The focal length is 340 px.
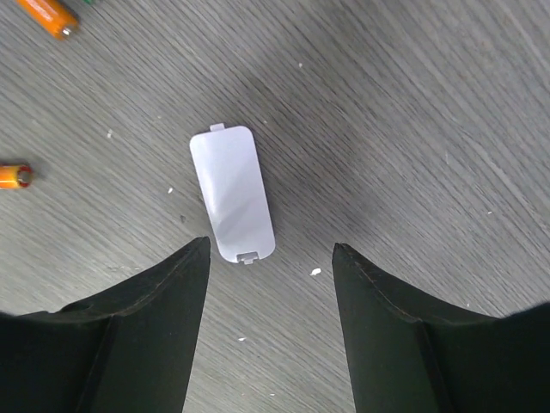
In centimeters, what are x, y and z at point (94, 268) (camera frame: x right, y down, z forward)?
(-9.4, 3.2, 17.3)

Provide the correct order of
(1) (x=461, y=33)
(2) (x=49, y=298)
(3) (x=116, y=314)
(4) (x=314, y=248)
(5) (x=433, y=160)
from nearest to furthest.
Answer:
(3) (x=116, y=314)
(1) (x=461, y=33)
(5) (x=433, y=160)
(4) (x=314, y=248)
(2) (x=49, y=298)

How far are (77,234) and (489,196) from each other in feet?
0.636

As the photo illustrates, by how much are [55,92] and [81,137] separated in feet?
0.064

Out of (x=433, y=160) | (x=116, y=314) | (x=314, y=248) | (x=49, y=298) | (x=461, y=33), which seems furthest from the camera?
(x=49, y=298)

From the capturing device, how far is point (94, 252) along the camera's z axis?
16.9 centimetres

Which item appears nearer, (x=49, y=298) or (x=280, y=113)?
(x=280, y=113)

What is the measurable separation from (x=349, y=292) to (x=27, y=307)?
183mm

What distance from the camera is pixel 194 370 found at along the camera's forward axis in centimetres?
20.2

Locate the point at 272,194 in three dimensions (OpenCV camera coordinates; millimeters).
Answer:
(-2, -5, 151)

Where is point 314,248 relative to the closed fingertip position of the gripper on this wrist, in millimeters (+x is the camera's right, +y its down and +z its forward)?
(21, 2, 13)

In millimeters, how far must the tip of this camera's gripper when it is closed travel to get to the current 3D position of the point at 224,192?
31

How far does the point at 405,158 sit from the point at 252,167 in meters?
0.065

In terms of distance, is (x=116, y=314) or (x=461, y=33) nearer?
(x=116, y=314)

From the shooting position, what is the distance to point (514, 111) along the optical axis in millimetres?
131

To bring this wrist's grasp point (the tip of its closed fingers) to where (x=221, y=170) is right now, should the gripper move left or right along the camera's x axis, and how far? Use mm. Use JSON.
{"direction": "left", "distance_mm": 21}

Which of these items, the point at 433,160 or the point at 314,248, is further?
the point at 314,248

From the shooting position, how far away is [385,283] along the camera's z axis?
95 mm

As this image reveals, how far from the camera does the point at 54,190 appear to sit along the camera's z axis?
0.511 ft

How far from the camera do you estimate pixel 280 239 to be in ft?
0.528

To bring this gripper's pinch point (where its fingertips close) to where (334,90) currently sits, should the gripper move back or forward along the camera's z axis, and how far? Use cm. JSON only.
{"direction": "back", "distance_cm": 1.8}

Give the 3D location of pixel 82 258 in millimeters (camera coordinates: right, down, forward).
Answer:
(-99, 27, 171)

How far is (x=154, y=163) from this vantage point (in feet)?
0.484

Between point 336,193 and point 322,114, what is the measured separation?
0.115 feet

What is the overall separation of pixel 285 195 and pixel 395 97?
60 mm

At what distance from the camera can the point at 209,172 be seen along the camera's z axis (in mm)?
144

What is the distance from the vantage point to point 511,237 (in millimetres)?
155
